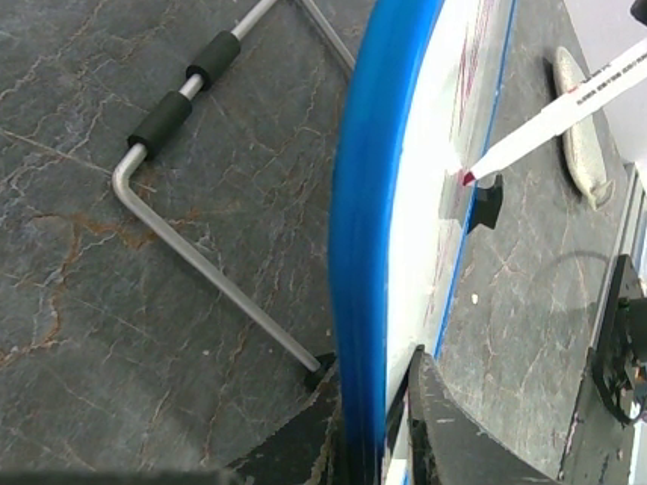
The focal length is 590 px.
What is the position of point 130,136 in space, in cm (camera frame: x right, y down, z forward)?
(-6.2, -3.4, 20.5)

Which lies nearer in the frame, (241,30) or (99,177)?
(99,177)

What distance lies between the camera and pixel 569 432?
1.374ft

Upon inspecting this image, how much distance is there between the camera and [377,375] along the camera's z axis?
7.7 centimetres

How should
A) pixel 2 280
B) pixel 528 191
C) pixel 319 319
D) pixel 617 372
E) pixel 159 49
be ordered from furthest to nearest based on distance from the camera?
pixel 617 372 → pixel 528 191 → pixel 319 319 → pixel 159 49 → pixel 2 280

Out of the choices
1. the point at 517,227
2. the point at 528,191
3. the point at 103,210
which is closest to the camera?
the point at 103,210

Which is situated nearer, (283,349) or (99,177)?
(99,177)

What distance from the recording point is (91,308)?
0.597 feet

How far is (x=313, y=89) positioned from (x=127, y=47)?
0.307 ft

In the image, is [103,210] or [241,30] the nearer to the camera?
[103,210]

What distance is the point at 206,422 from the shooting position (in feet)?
0.655

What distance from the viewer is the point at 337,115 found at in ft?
0.969

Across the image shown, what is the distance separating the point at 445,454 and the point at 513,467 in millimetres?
11

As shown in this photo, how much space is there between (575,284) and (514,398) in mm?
177

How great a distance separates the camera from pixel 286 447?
0.296 ft

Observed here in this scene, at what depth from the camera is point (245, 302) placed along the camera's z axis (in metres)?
0.223

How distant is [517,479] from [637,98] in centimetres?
76.3

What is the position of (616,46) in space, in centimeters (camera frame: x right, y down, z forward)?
(34.8, -23.5, 68.9)

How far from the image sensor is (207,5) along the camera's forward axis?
0.248 m

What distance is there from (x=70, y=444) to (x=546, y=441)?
0.323m

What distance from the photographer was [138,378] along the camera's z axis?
0.612 ft

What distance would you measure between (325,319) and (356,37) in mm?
159

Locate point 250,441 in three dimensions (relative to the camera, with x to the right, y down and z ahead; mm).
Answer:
(-26, 71, 210)
